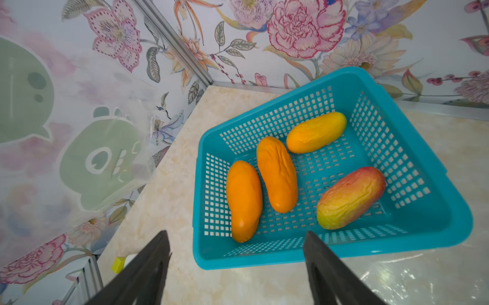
Side to side, the width of the orange mango located at (243,186) is about 7.1 centimetres.
The orange mango located at (243,186) has a depth from the camera of 34.5 centimetres.
In this image, the depth of the teal basket located at (420,216) is roughly 21.4 centimetres.
